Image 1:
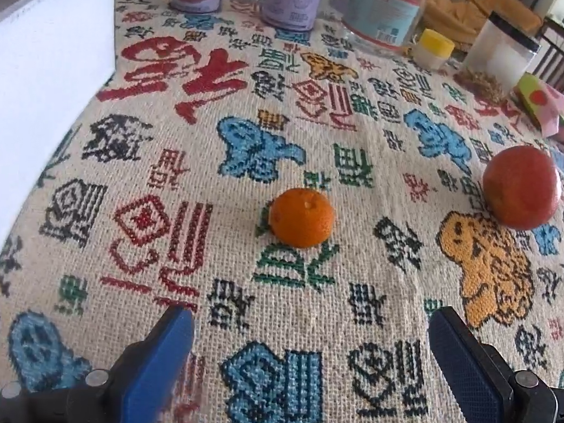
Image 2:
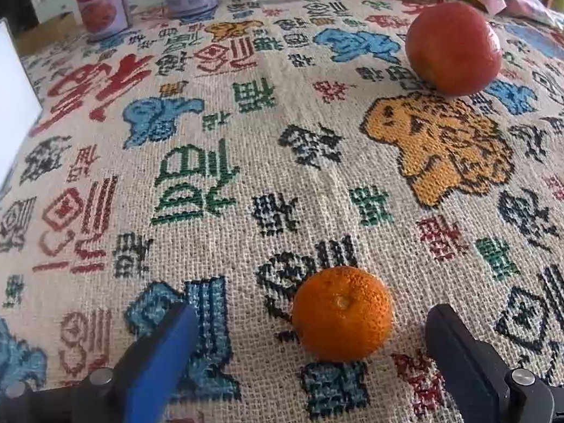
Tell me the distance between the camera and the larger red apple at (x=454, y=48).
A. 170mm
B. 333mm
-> A
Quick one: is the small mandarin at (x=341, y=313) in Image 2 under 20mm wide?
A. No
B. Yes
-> A
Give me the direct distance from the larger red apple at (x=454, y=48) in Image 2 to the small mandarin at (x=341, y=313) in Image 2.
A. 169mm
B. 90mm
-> A
